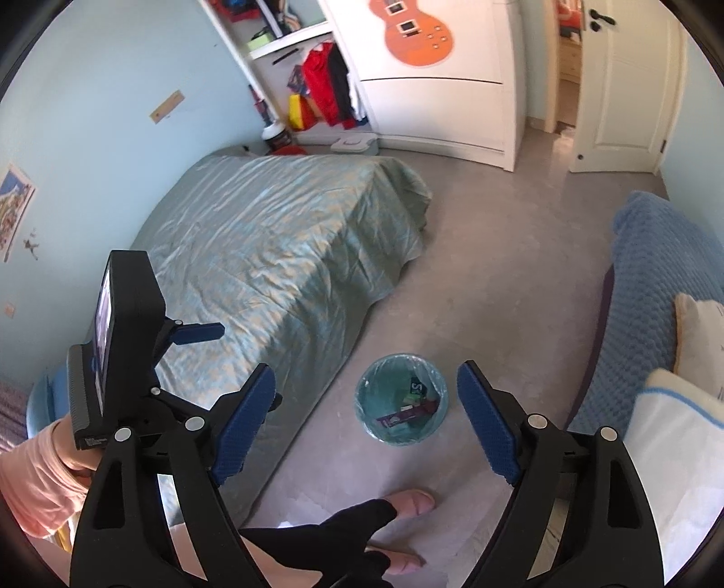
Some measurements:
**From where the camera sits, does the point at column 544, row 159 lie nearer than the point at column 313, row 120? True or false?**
True

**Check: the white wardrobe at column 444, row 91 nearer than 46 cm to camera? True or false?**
False

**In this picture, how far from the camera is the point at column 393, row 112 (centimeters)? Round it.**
127 cm

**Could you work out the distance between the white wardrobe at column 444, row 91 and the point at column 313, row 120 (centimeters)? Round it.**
120 cm

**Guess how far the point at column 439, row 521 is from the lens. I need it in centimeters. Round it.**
66 cm

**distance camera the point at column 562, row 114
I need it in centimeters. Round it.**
116 cm

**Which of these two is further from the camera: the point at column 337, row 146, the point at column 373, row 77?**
The point at column 337, row 146

